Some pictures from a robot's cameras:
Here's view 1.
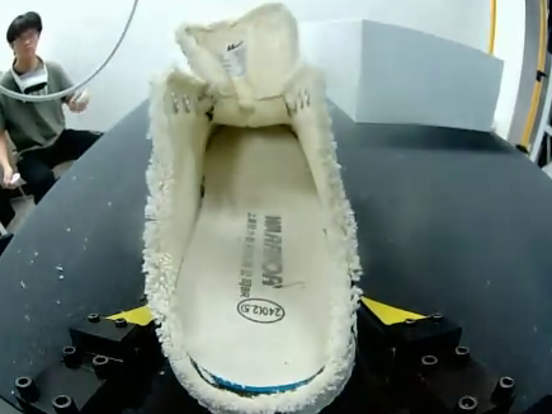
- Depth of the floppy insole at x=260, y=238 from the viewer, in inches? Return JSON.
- {"estimate_in": 5.1}
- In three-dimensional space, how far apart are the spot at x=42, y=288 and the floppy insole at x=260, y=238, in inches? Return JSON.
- {"estimate_in": 6.1}
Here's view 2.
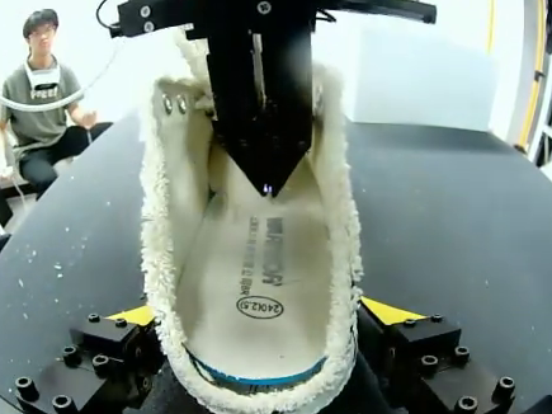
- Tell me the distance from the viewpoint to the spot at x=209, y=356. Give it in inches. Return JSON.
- {"estimate_in": 2.8}
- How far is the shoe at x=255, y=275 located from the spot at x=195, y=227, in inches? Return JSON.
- {"estimate_in": 1.6}
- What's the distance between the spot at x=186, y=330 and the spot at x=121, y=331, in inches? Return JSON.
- {"estimate_in": 0.9}
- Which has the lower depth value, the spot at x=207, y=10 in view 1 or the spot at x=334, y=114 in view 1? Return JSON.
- {"estimate": "spot at x=334, y=114 in view 1"}
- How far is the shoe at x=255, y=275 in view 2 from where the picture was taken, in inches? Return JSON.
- {"estimate_in": 4.4}
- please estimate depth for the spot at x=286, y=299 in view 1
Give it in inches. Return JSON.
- {"estimate_in": 3.9}
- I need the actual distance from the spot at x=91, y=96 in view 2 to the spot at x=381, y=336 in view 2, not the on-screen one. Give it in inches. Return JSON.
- {"estimate_in": 74.7}
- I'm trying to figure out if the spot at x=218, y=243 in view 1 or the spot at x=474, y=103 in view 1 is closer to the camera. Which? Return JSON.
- {"estimate": "spot at x=218, y=243 in view 1"}
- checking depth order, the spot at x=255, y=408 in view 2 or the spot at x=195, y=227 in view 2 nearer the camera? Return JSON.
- {"estimate": "spot at x=255, y=408 in view 2"}
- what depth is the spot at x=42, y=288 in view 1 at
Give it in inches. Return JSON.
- {"estimate_in": 4.8}
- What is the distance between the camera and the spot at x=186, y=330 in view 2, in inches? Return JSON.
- {"estimate_in": 3.2}
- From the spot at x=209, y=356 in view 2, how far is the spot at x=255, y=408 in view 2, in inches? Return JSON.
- {"estimate_in": 0.9}
